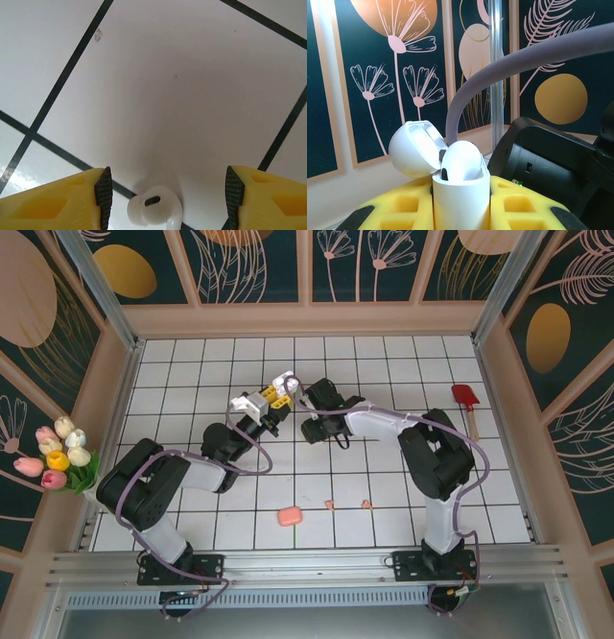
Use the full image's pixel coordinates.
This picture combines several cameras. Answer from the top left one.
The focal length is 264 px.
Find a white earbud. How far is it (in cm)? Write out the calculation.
Location: (154, 209)
Endpoints: (134, 196), (181, 221)
Size in pixels = √((181 - 134)² + (221 - 196)²) = 53 px
Physical size ≈ 2.5 cm
Distance from the camera = focal length · physical size / size in pixels = 264 · 2.5 / 53 = 12.5 cm
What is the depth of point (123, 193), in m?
0.121
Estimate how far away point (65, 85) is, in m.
0.123
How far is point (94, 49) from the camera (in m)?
0.123
